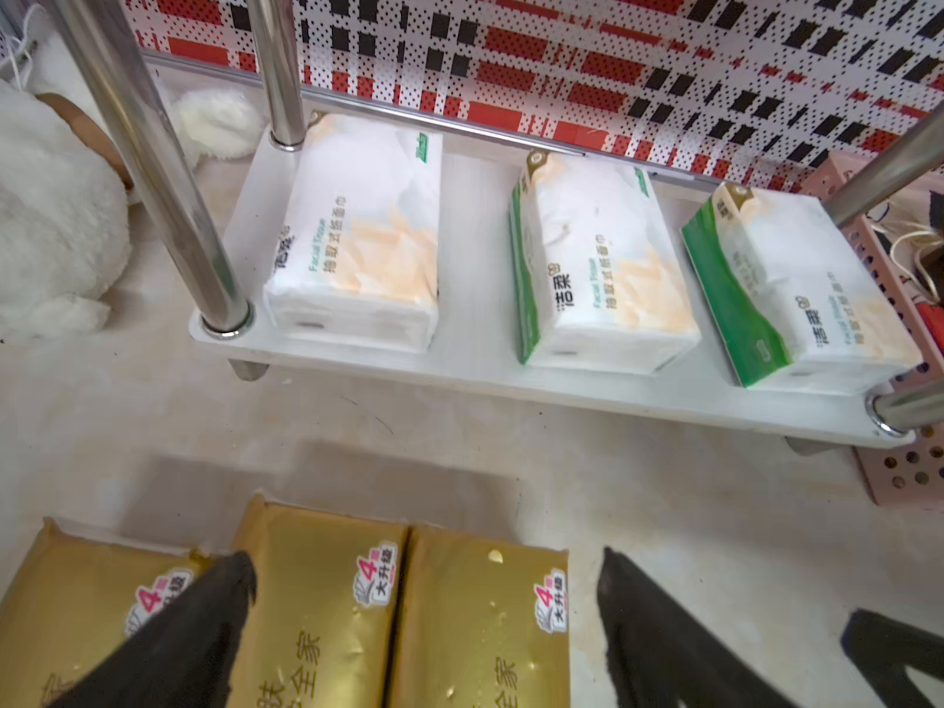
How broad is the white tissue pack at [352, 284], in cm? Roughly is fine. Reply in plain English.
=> The white tissue pack at [352, 284] is approximately 8 cm in width.
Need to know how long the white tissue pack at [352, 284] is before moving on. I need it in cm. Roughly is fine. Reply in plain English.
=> The longest measurement of the white tissue pack at [352, 284] is around 14 cm.
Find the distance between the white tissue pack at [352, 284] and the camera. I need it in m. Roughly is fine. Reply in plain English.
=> From the lens, the white tissue pack at [352, 284] is about 0.20 m away.
